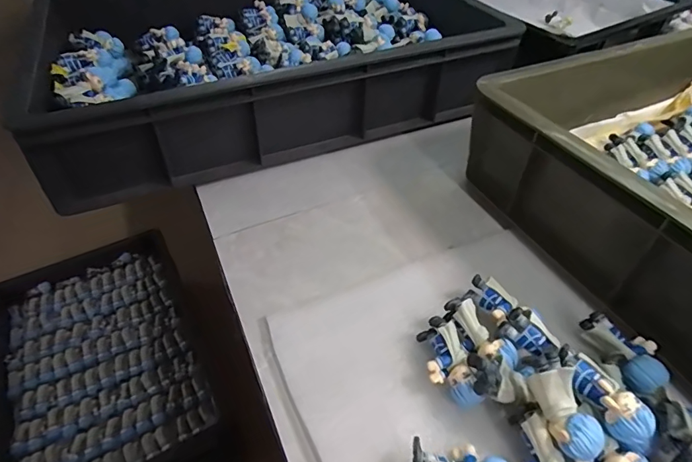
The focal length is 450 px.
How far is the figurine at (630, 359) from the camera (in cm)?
33.6
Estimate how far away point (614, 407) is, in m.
0.276
